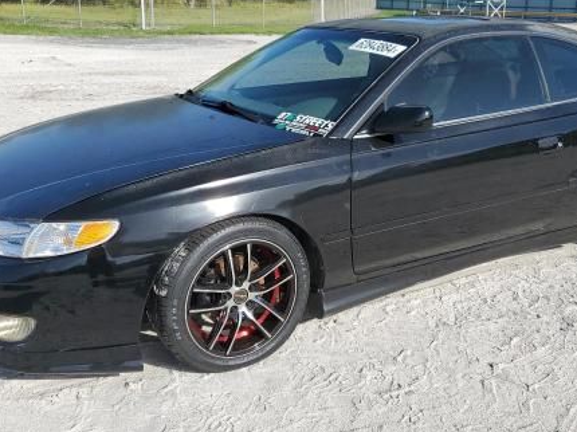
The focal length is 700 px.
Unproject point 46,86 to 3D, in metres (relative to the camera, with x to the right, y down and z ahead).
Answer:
(-3.51, -1.89, 10.48)

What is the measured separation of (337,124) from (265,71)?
1035 mm

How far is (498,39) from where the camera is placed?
3835 mm

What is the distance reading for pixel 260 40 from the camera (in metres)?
22.5

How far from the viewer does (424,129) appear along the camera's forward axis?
331 cm

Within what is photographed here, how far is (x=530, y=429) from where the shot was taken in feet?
8.74

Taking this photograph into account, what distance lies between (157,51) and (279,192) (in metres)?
15.1

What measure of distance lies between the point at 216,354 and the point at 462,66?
196 cm

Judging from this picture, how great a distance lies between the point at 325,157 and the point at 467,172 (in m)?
0.81

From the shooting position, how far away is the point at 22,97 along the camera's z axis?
9.44 metres

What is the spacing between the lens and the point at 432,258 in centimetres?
354

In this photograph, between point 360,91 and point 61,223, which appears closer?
point 61,223

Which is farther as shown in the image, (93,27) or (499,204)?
(93,27)

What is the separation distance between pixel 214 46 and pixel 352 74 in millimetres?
16627

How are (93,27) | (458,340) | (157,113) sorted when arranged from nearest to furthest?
1. (458,340)
2. (157,113)
3. (93,27)

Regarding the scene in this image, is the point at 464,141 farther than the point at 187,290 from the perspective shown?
Yes

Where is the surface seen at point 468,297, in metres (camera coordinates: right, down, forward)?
(0.98, 0.44, 3.77)

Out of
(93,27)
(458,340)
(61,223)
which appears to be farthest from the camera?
(93,27)

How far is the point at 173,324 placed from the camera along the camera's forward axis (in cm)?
289

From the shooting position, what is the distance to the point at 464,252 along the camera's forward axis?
3647mm

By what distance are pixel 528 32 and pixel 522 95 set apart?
1.41 feet

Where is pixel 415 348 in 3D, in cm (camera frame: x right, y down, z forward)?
(59, 61, 326)

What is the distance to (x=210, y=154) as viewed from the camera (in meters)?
3.09
